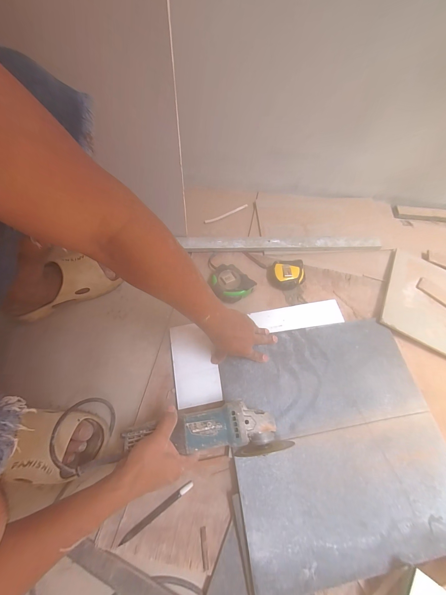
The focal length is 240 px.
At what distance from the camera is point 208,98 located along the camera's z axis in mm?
437

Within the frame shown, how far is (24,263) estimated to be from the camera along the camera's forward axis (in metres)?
0.392

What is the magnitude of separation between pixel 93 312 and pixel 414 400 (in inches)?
27.43

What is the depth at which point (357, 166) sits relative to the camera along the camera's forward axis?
63.5 centimetres

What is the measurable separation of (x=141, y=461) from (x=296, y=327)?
1.239 feet

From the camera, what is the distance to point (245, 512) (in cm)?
38.7

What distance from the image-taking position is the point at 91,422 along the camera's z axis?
432 mm

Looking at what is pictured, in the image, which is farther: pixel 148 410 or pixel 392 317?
pixel 392 317

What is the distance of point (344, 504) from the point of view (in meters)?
0.394

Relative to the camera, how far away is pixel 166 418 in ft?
1.217

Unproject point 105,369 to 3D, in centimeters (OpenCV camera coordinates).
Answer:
(-24.5, 15.1, 49.7)

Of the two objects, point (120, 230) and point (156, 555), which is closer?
point (120, 230)

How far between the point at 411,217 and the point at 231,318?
27.82 inches

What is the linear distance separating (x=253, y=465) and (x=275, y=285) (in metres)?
0.372

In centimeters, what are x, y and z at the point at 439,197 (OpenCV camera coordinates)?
(62.0, -28.8, 68.4)

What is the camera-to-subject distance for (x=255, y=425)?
1.251 ft

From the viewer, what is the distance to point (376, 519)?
38.9cm

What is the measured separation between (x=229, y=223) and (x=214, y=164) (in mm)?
158

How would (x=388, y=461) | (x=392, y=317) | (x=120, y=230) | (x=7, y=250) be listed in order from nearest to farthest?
(x=120, y=230), (x=7, y=250), (x=388, y=461), (x=392, y=317)

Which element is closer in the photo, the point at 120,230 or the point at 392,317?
the point at 120,230

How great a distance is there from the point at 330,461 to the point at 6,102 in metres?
0.586

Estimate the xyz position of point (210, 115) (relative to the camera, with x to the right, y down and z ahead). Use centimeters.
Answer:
(-2.5, -36.9, 48.4)

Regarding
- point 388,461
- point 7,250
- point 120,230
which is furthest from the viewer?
point 388,461
